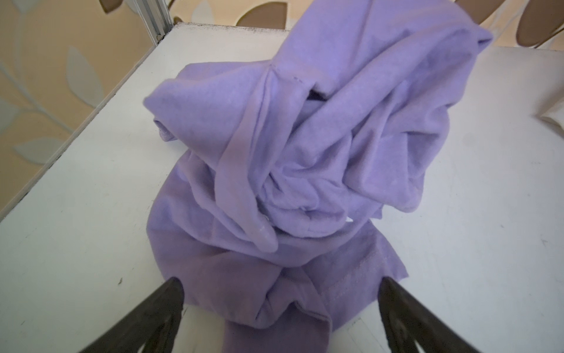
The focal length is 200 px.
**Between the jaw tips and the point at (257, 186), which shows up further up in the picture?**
the point at (257, 186)

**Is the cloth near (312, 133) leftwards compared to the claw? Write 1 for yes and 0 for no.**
0

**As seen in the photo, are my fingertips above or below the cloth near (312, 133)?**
below

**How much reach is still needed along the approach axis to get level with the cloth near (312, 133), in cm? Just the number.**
5

